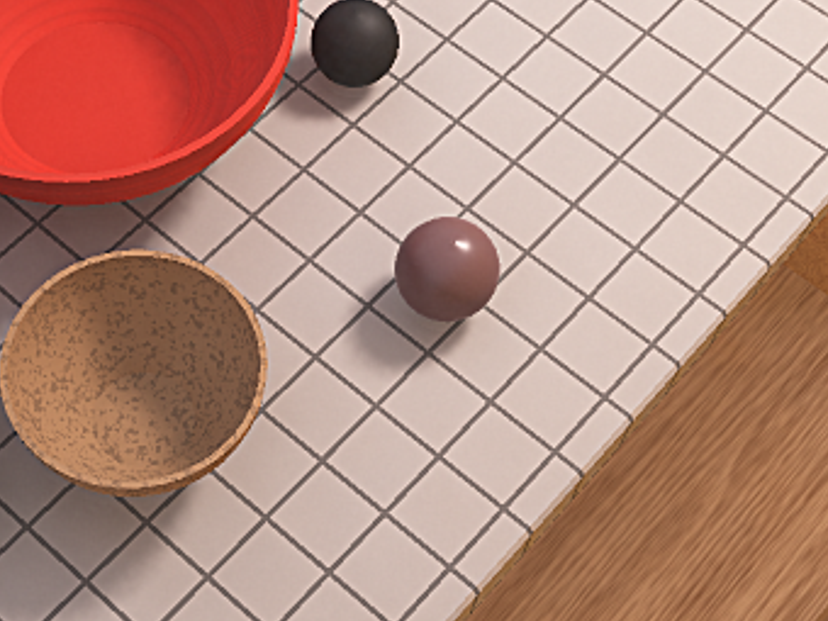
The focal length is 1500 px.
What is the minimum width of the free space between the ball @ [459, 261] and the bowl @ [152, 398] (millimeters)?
65 mm
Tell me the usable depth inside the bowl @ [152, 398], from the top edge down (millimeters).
46 mm
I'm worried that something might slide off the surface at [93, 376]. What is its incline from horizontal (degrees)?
46°
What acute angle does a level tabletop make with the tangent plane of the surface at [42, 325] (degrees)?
73°
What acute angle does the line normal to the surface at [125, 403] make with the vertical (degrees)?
0°
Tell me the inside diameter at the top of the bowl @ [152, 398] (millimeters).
91 mm
